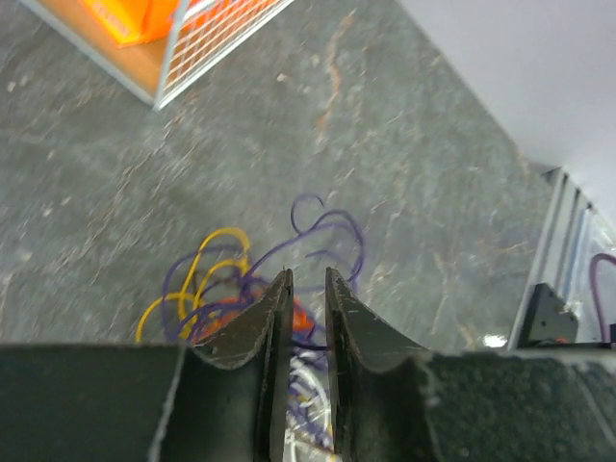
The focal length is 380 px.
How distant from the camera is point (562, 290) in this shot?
0.44 meters

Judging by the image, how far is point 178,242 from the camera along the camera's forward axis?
23.5 centimetres

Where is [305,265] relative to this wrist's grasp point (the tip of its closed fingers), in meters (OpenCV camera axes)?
(-0.004, 0.005, 0.126)

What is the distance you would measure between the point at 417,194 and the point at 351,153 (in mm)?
78

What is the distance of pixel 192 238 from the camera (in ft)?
0.79

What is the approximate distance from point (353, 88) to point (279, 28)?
0.280ft

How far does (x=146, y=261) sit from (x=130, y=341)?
0.05 meters

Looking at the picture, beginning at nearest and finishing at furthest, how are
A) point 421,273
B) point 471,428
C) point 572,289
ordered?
point 471,428 < point 421,273 < point 572,289

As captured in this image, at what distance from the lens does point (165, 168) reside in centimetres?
24.3

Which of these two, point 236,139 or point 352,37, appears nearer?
point 236,139

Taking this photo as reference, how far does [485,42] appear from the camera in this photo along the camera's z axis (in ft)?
1.51

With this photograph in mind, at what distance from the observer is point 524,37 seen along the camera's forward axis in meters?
0.44

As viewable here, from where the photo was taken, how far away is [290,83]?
32.0 centimetres

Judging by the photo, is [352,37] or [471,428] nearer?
[471,428]

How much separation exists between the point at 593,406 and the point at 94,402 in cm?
4.1

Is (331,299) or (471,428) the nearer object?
(471,428)

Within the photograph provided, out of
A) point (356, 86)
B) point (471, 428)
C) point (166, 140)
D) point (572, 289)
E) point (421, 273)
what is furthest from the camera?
point (572, 289)

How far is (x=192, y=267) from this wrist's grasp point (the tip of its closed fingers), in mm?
112

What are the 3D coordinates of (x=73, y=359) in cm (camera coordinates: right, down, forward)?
(-2.1, 1.1, 3.3)

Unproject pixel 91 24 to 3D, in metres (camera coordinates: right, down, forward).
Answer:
(-0.140, -0.131, 0.236)

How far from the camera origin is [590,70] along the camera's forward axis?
0.43 metres

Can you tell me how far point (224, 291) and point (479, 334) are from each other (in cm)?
24.2

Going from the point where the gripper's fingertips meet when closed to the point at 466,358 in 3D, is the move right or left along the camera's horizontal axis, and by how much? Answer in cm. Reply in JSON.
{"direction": "right", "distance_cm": 1.6}

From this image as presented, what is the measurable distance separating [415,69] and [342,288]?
0.37 meters

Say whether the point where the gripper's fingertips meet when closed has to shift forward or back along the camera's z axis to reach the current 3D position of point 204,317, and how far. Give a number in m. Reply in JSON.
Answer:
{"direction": "forward", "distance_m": 0.079}

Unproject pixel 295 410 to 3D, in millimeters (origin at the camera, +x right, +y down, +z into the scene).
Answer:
(-11, 112, 235)

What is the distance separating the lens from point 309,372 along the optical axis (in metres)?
0.25
